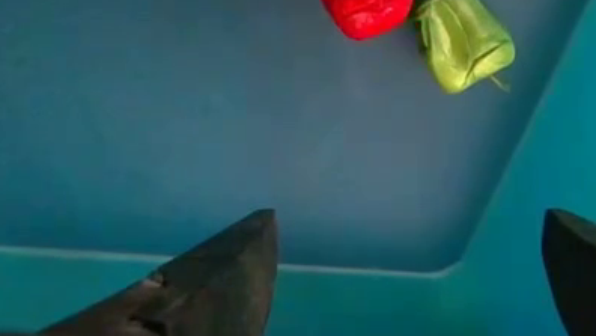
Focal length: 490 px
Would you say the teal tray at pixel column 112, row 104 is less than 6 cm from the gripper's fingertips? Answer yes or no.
no
